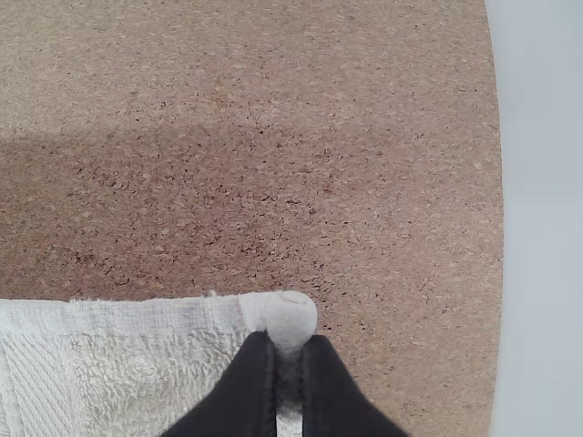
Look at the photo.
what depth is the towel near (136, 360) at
5.4 inches
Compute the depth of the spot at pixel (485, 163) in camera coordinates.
6.0 inches
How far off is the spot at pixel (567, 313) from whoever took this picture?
6.1 inches
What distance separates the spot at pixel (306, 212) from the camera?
5.7 inches
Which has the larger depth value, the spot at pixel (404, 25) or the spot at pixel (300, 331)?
the spot at pixel (404, 25)
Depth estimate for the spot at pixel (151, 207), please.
5.6 inches
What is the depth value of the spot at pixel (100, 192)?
5.5 inches
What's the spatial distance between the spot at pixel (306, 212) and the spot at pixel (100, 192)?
2.4 inches
